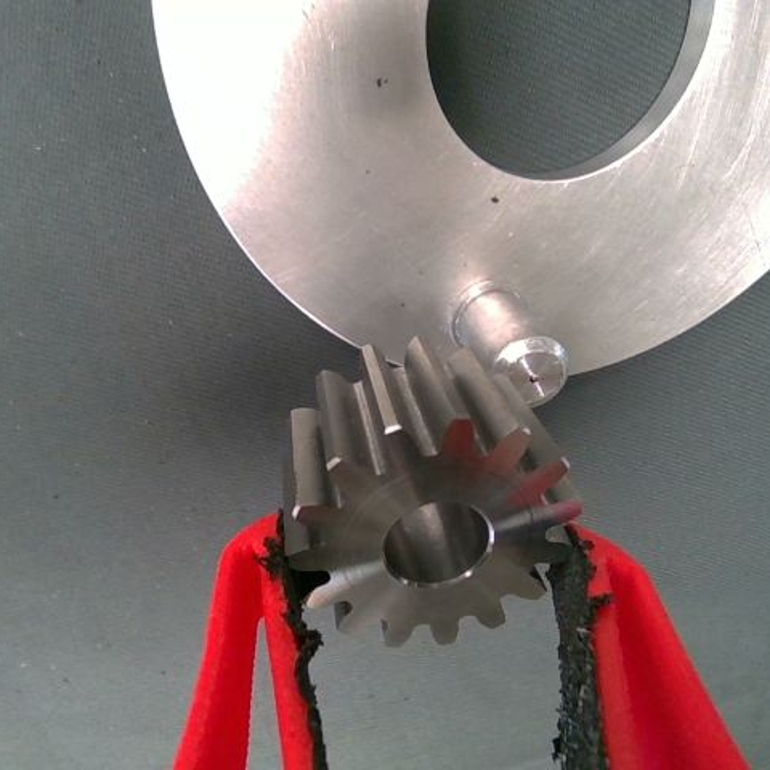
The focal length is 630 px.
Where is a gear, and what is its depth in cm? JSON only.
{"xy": [429, 493], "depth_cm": 8.2}
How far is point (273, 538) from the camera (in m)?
0.086
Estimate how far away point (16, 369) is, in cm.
12.8
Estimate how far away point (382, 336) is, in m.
0.126
